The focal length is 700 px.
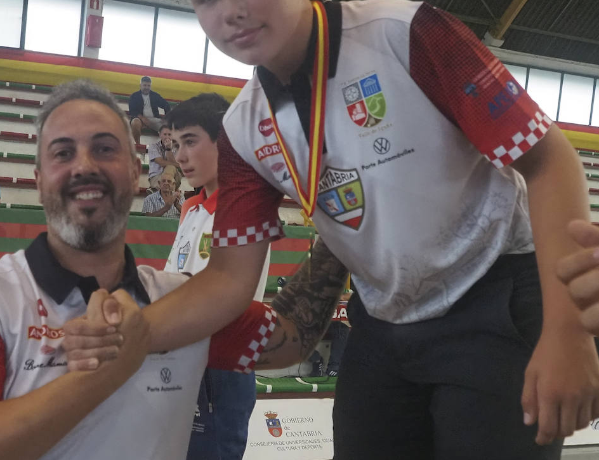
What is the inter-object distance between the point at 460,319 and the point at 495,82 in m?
0.47

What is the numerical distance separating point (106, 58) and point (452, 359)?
48.6ft

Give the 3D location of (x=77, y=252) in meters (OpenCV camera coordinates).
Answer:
(-0.52, 0.05, 1.62)

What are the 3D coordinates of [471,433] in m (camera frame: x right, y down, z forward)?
(0.32, 0.38, 1.38)

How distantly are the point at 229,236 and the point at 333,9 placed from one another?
1.82ft

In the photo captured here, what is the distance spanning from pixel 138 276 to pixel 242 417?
1122 mm

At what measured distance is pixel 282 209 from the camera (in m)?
8.64

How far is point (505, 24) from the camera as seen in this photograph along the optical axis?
1660cm

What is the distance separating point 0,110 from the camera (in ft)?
35.2

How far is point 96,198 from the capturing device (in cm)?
158

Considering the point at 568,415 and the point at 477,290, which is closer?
the point at 568,415

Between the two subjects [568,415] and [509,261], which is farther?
[509,261]

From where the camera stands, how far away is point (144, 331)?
54.4 inches

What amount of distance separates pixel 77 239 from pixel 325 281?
26.3 inches

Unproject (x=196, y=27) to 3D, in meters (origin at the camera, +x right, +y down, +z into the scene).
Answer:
(-2.42, -4.77, 16.14)

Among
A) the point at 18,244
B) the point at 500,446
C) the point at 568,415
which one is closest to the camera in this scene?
the point at 568,415

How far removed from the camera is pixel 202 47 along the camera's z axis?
1592 cm

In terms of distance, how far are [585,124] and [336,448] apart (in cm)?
1910

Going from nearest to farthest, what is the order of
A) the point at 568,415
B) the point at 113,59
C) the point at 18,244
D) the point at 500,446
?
1. the point at 568,415
2. the point at 500,446
3. the point at 18,244
4. the point at 113,59

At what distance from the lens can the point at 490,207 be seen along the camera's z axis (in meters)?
1.39

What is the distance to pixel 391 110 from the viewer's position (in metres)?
1.33

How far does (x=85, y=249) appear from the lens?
1.58 meters

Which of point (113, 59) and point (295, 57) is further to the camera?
point (113, 59)
